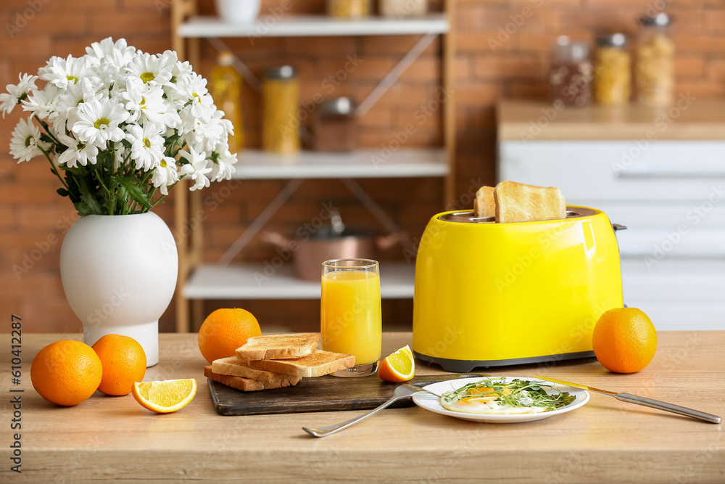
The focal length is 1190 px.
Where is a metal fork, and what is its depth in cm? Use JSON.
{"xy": [344, 424], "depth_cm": 124.0}
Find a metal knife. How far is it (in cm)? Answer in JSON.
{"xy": [644, 401], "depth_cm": 127.0}
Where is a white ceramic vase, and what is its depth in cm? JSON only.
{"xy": [119, 276], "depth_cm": 140.9}
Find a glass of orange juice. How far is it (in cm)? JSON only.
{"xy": [352, 313], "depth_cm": 139.4}
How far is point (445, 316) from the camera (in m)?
1.43
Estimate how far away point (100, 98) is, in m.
1.33
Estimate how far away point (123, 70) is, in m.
1.37
